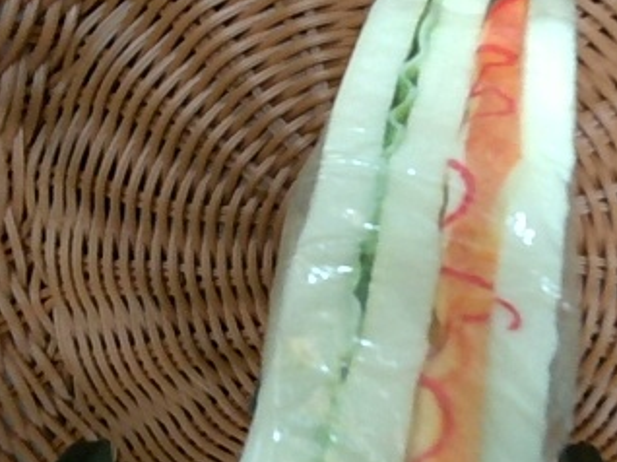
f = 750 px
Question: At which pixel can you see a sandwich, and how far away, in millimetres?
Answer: 431,323, 131 mm

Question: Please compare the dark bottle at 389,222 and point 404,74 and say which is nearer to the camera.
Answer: I can't tell, because I don't see any dark bottle.

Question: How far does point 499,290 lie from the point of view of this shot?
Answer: Its depth is about 134 mm.

